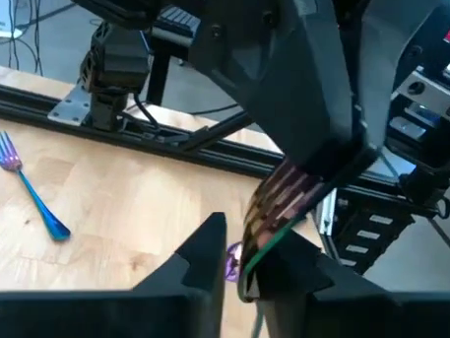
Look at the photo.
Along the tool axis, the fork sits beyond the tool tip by 27.2 cm.
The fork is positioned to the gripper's left.
